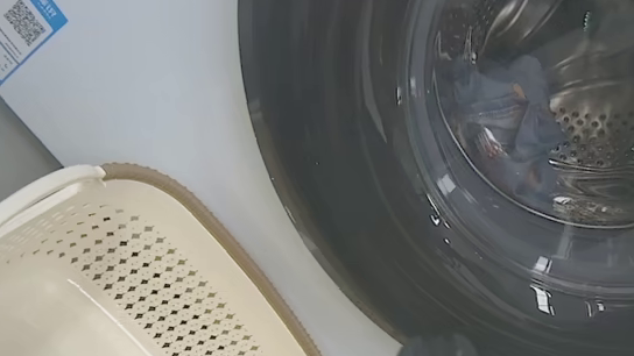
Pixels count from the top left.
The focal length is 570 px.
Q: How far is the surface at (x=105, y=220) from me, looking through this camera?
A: 19.2 inches.
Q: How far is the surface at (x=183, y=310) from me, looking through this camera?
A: 21.0 inches.
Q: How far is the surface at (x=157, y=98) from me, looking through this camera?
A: 18.7 inches.
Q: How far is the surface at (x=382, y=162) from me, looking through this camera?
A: 15.4 inches.
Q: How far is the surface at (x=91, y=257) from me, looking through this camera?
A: 20.4 inches.
